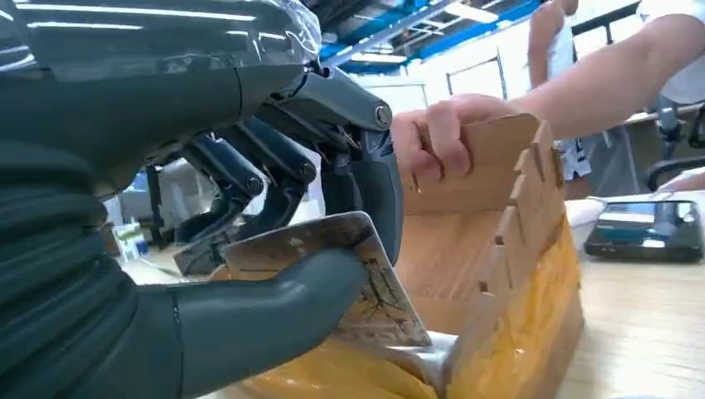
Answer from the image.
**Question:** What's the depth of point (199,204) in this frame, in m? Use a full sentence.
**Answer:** The camera's distance to point (199,204) comes out to 1.23 metres.

